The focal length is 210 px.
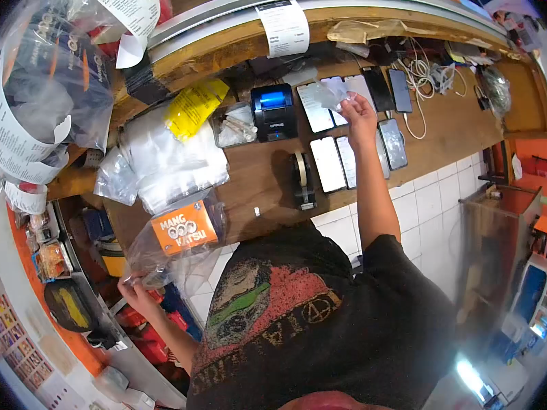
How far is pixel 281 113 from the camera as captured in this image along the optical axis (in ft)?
1.726

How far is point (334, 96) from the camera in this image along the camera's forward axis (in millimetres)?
411

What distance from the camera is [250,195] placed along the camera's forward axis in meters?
0.652

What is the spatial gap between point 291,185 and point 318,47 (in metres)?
0.470

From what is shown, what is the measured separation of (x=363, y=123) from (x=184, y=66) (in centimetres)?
37.3

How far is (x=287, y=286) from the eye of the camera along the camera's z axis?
0.868 ft

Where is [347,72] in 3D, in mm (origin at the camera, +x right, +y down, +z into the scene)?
(239, -423, 549)

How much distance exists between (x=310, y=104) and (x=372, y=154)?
272 millimetres

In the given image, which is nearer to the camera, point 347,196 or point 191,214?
point 191,214

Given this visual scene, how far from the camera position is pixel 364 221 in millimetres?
418

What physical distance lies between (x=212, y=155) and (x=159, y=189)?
21.4 centimetres

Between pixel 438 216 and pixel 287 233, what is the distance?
1730mm

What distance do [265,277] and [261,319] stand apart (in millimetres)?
98

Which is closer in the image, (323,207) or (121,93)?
(121,93)

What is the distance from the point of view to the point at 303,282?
0.263 metres

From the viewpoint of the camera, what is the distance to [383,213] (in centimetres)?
39.1

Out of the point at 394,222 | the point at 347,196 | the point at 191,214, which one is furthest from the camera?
the point at 347,196

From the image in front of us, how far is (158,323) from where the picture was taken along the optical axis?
1.183ft

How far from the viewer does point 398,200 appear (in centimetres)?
147.4

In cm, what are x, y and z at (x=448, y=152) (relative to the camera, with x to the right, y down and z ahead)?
(65.7, -19.4, 57.0)

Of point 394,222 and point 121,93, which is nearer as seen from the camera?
point 121,93

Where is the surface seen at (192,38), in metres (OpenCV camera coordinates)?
(-0.105, -0.211, 0.191)

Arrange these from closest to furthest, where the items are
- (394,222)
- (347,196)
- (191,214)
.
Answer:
(394,222) < (191,214) < (347,196)
